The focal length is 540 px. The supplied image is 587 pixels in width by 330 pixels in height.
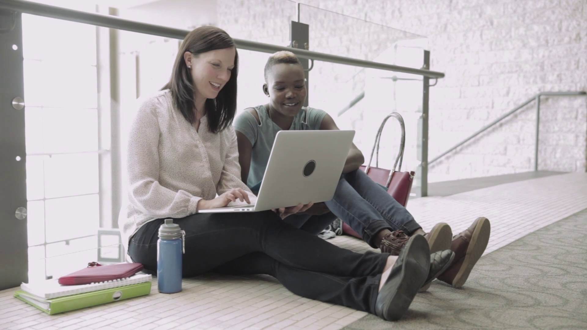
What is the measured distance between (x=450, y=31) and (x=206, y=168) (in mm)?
5519

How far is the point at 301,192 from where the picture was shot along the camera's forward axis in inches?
59.7

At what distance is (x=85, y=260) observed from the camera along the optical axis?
1.68 meters

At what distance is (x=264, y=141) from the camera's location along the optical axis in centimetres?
187

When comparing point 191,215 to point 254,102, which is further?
point 254,102

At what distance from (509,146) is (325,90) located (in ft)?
13.9

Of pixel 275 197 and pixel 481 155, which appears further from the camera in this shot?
pixel 481 155

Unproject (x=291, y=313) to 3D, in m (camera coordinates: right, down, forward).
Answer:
(-0.01, 0.37, 1.34)

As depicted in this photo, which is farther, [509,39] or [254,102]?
[509,39]

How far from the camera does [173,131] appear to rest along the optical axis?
1.55m

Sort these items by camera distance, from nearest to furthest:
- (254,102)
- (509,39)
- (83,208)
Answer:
(83,208) → (254,102) → (509,39)

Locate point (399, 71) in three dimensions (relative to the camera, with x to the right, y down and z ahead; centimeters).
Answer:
(62, -55, 319)

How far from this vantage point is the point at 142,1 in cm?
180

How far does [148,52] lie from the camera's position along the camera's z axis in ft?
5.83

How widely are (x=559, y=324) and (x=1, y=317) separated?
1303 mm

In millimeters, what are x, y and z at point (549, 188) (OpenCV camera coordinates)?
(1977, 185, 4203)

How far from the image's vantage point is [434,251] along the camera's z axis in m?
1.48

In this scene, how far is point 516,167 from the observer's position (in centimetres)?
612

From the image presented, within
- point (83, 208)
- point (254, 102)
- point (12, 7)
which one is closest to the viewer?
point (12, 7)

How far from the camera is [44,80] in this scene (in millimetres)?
1538

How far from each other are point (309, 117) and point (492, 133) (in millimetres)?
4798

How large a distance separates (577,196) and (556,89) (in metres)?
2.51

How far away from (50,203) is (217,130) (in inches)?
20.9
